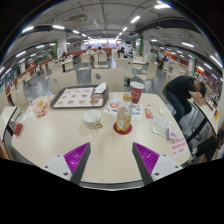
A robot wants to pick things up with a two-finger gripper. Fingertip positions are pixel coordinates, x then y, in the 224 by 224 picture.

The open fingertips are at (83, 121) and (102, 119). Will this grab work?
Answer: Yes

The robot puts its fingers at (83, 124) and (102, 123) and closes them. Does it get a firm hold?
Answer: Yes

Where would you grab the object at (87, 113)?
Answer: [[83, 123], [102, 119]]

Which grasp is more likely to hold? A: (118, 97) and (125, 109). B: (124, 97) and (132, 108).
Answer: B

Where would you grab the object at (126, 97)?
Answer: [[116, 103], [136, 103]]

